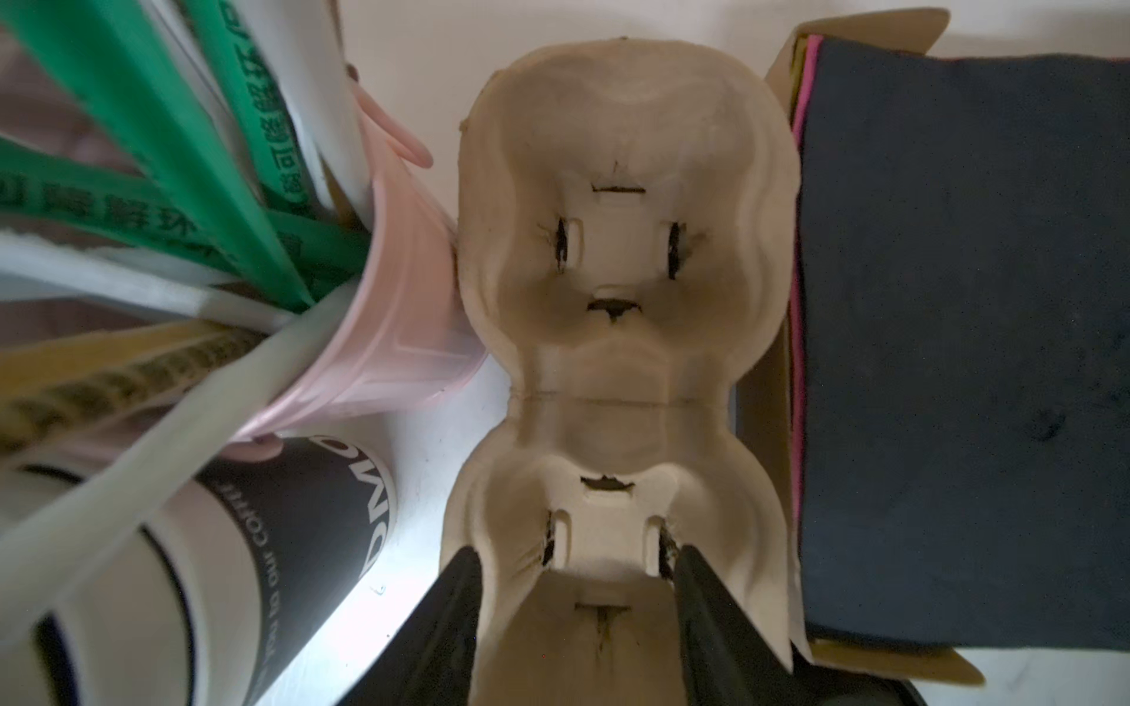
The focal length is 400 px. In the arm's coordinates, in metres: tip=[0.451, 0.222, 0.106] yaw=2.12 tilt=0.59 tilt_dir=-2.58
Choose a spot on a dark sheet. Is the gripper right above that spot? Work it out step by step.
Dark sheet: pixel (963, 226)
Going straight down, the gripper lands at: (572, 515)
Gap right in the picture ~ 0.143 m
Gap up in the picture ~ 0.100 m
Picture right, in the arm's axes = (cos(yaw), sin(yaw)) = (cos(2.12), sin(2.12)) = (-0.522, 0.853)
Picture up, in the arm's axes = (-sin(yaw), cos(yaw)) = (-0.853, -0.522)
Move = gap right * picture right + gap up * picture up = 0.143 * (-0.522, 0.853) + 0.100 * (-0.853, -0.522) = (-0.160, 0.070) m
Target = tip + move = (0.451, 0.222) + (-0.160, 0.070) = (0.291, 0.292) m
Length of the move = sqrt((-0.160)**2 + 0.070**2) = 0.175 m
Lined up (within 0.02 m)? 0.175 >= 0.02, so no
